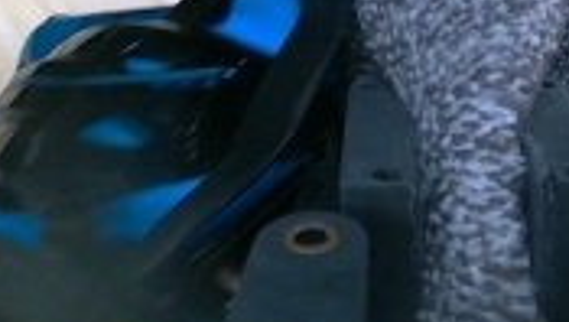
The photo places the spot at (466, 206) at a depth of 8.1 centimeters.
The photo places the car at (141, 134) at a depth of 12.8 centimeters.
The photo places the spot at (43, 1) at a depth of 30.4 centimeters.
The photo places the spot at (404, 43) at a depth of 9.1 centimeters.
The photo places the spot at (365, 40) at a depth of 9.7 centimeters.
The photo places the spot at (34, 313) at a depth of 10.5 centimeters.
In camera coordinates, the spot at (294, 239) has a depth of 7.3 centimeters.
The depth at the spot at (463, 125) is 8.4 centimeters.
